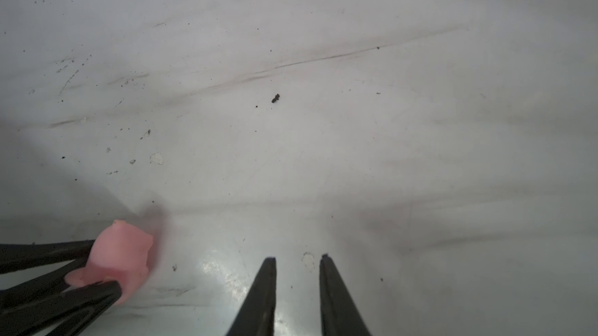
### Side of the pink pig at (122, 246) with respect to the end effector: left or right?
Left

### What forward advance puts the fingertips level with the pink pig? Give it in cm. No need to be exact.
Approx. 4 centimeters

